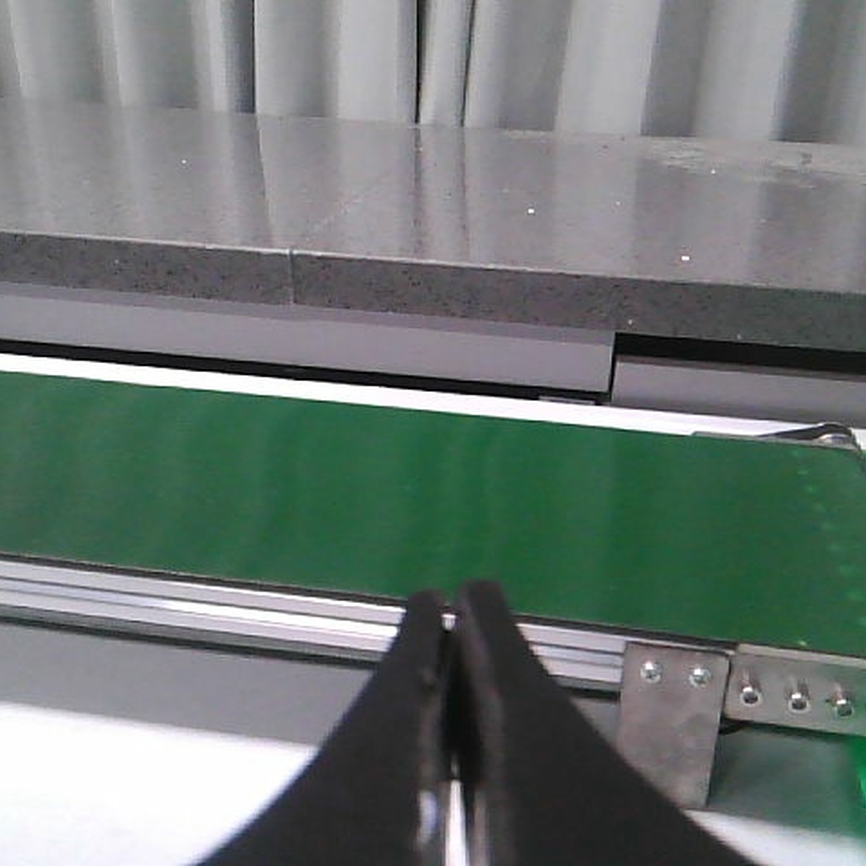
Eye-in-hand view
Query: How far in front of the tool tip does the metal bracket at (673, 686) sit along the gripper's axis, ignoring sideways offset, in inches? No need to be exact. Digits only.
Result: 6
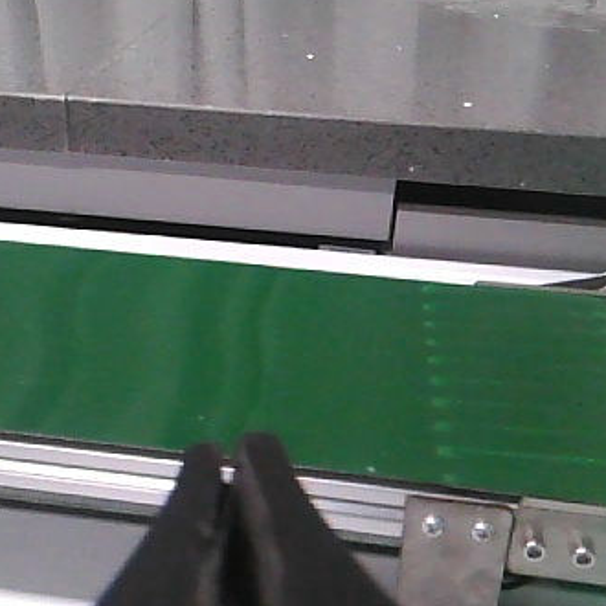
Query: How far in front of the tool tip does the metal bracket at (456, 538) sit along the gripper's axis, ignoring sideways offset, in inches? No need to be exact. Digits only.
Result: 6
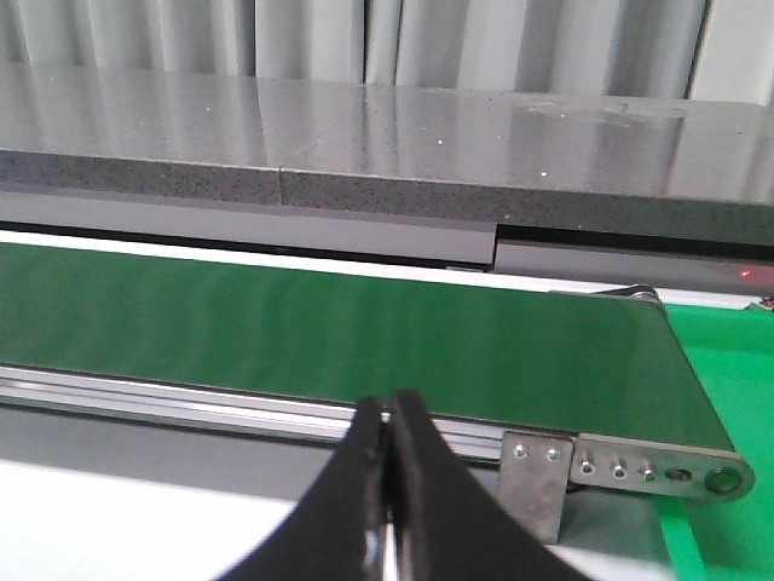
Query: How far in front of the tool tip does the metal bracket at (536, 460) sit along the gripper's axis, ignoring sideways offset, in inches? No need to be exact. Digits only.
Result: 6
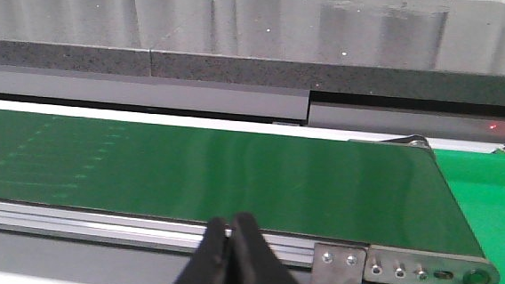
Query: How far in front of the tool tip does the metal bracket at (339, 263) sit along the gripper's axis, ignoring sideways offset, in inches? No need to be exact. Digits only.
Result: 6
